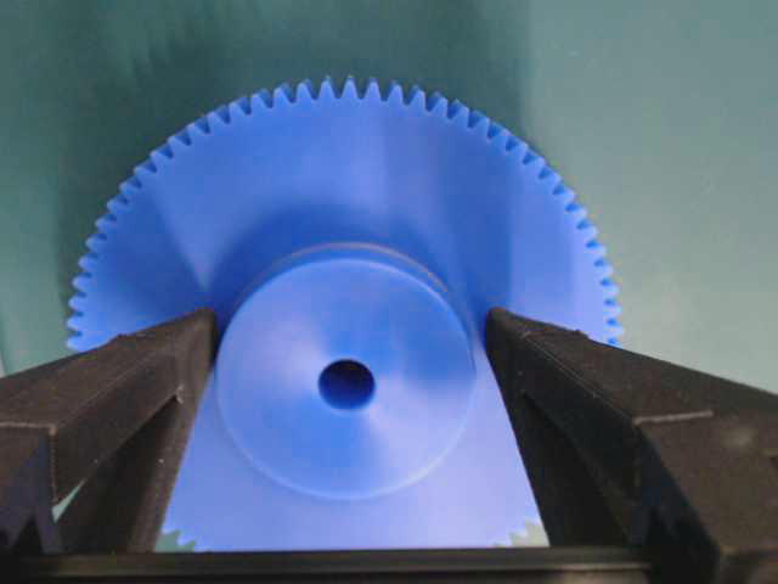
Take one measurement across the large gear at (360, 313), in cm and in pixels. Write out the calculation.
Actual size ~ 12.4 cm
Endpoints: (69, 317), (619, 311)
Size in the image = sqrt((619 - 69)**2 + (317 - 311)**2) = 550 px
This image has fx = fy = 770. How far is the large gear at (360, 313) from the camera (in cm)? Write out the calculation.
Distance = focal length * actual size / size in the image = 770 * 12.4 / 550 = 17.4 cm
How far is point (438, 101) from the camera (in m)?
0.161
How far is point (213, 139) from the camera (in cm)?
16.2
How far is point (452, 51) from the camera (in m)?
0.169
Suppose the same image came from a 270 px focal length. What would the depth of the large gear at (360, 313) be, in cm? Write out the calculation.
Distance = focal length * actual size / size in the image = 270 * 12.4 / 550 = 6.1 cm
